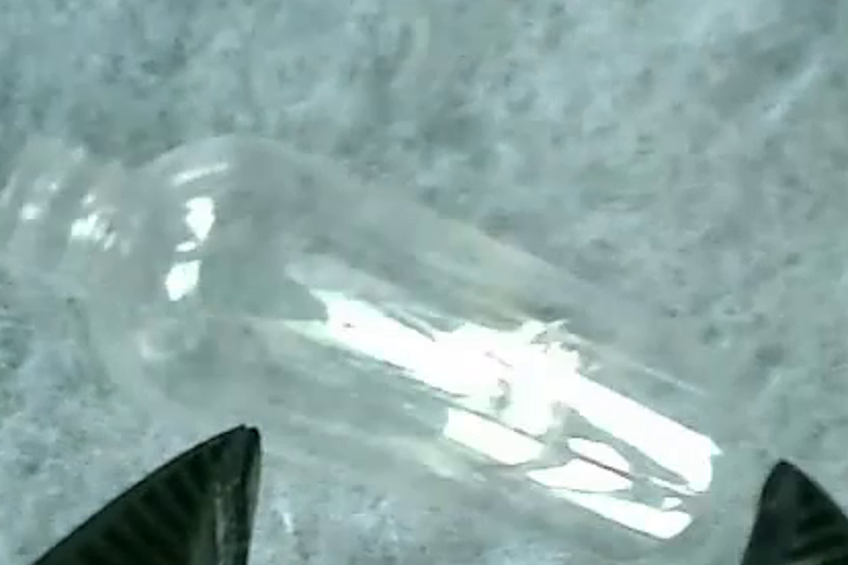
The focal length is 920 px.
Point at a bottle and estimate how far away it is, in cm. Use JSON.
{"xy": [402, 351], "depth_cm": 16.5}
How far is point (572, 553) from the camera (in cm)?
19.1
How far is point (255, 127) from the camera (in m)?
0.144
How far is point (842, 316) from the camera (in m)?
0.185
